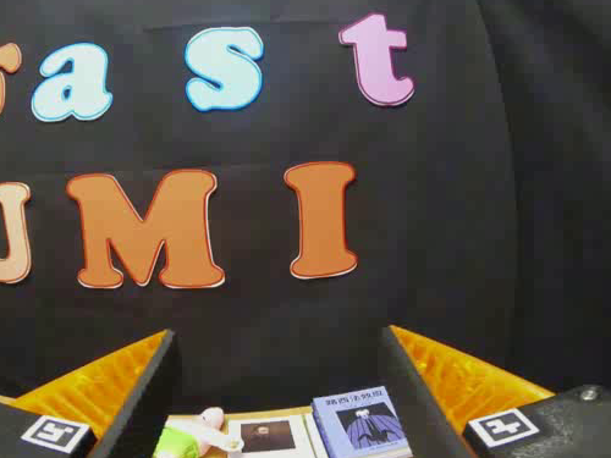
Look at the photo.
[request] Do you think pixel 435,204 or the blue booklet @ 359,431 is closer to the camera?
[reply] blue booklet @ 359,431
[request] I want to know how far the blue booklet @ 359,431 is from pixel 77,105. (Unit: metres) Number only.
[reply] 0.990
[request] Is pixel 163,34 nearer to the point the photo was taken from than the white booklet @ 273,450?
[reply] No
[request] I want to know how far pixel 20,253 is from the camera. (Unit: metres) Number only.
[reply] 0.795
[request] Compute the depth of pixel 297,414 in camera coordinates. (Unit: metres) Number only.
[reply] 0.793
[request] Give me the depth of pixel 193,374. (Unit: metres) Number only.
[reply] 0.884
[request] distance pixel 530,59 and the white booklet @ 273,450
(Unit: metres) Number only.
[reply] 1.210
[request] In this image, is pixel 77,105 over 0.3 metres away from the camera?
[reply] Yes
